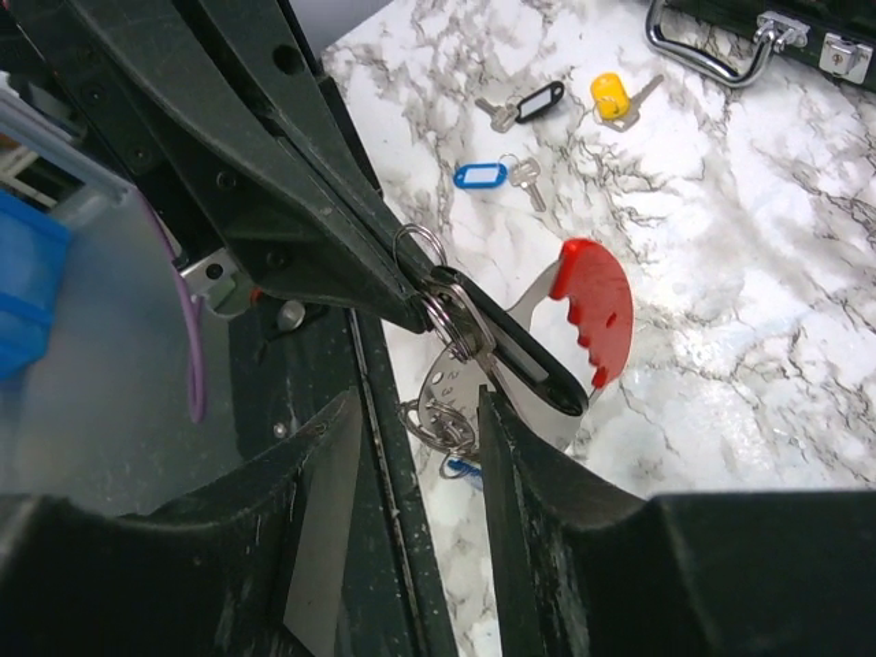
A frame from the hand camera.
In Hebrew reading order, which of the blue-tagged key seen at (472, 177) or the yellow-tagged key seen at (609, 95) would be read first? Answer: the yellow-tagged key
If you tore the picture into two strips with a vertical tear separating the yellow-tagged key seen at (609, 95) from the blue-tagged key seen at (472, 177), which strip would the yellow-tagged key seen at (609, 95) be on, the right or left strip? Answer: right
